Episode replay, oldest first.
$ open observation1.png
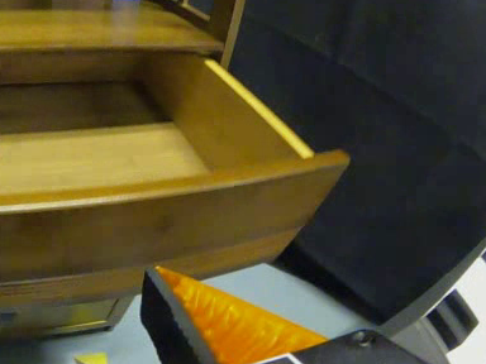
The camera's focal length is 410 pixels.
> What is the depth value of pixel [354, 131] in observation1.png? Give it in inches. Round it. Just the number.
36
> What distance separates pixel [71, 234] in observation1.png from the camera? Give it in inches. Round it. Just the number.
7
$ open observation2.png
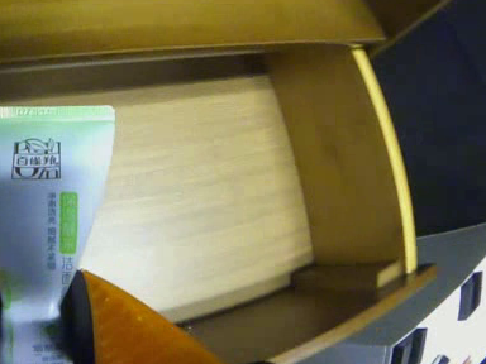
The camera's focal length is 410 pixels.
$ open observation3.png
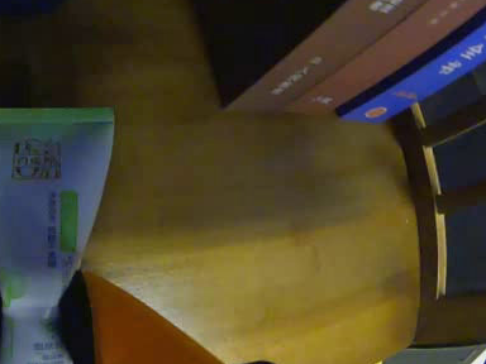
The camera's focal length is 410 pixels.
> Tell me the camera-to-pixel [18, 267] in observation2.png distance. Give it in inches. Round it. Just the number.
4
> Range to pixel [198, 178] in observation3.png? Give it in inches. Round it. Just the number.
7
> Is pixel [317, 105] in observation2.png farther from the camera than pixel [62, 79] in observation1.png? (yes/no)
No.
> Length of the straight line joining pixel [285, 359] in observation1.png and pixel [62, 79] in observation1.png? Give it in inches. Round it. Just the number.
18
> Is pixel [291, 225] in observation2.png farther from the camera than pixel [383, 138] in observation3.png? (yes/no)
Yes.
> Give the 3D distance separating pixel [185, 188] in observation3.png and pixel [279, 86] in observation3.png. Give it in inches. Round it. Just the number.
3
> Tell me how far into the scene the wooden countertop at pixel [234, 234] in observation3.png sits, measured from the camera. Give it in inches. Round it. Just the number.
8
